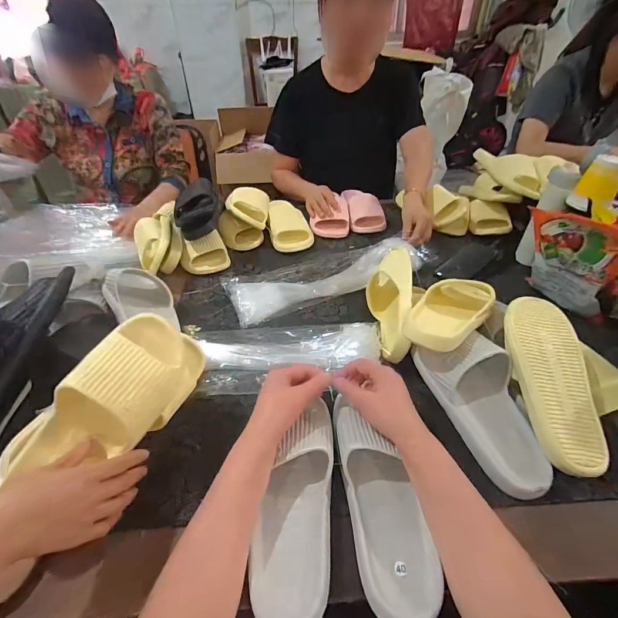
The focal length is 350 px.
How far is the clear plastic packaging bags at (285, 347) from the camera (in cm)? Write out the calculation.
Endpoints: (205, 365), (380, 352)
Physical size ≈ 29.9 cm
Size in pixels = √((380 - 205)² + (365 - 352)²) = 175 px
Distance from the camera = focal length · physical size / size in pixels = 350 · 29.9 / 175 = 59.8 cm
